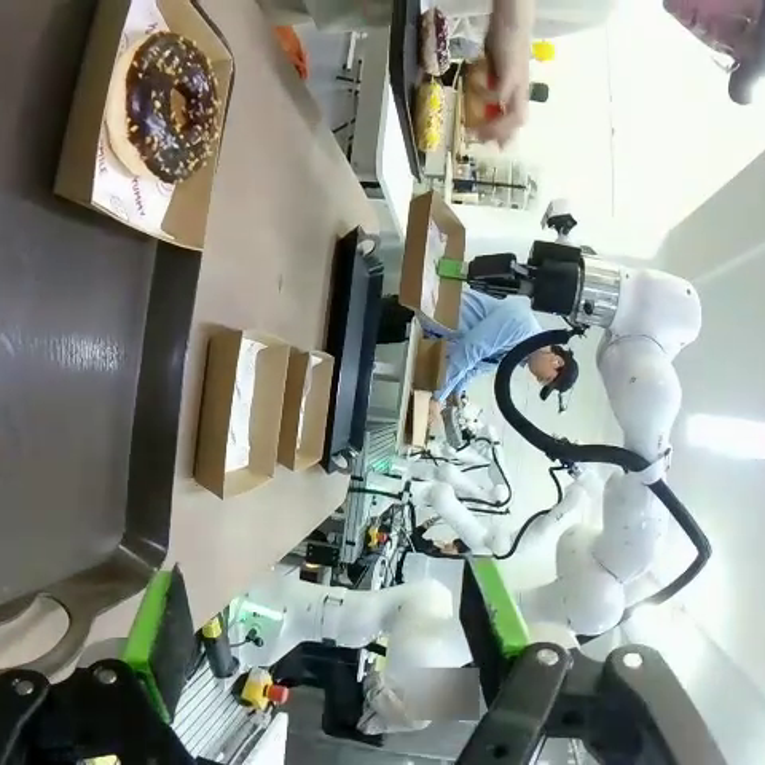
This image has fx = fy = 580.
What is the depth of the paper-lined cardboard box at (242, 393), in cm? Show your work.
Actual span: about 15.8 cm
Edges: (231, 495), (250, 332)
Apparent span = sqrt((250 - 231)^2 + (495 - 332)^2) = 164 px
Depth = focal length * actual span / apparent span = 580 * 15.8 / 164 = 55.9 cm
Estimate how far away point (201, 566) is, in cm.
52.5
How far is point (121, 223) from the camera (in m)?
0.330
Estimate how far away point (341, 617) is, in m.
1.026
